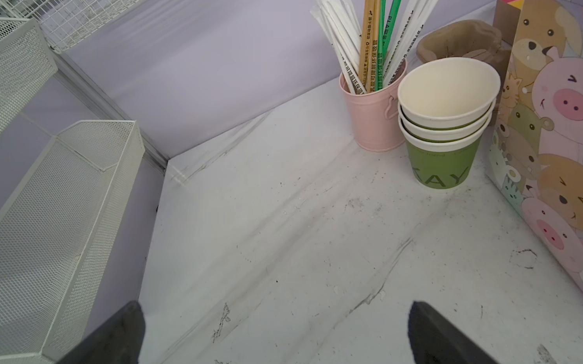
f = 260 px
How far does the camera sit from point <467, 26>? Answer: 45.1 cm
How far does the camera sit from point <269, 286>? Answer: 38.6 cm
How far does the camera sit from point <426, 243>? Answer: 33.8 cm
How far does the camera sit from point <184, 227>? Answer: 52.0 cm
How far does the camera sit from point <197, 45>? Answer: 53.0 cm
